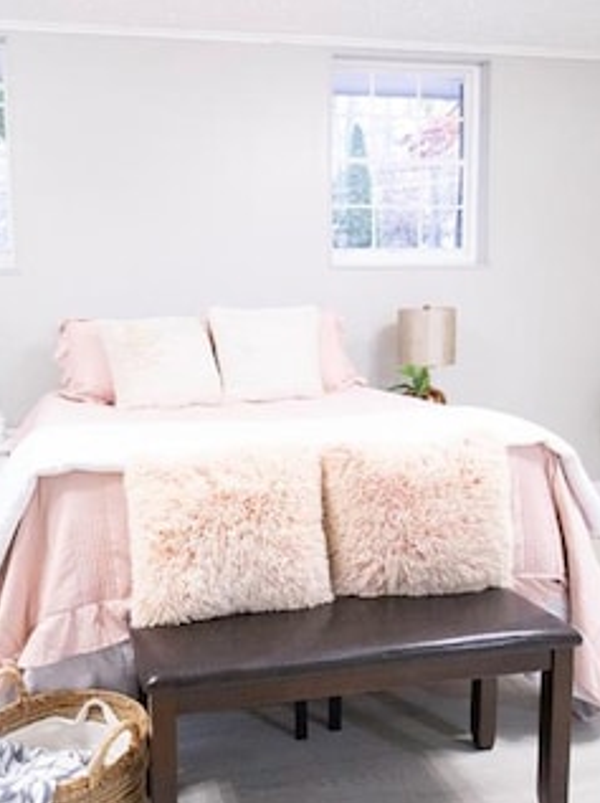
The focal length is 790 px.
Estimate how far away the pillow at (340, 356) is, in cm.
344.7
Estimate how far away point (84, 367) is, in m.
3.240
